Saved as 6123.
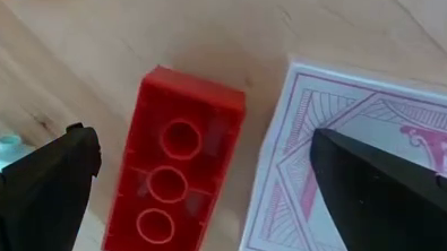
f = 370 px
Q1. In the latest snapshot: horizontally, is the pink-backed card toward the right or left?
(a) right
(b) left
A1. (a) right

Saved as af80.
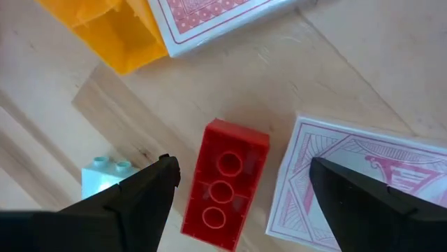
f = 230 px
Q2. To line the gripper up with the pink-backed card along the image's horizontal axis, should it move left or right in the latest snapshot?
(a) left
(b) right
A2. (b) right

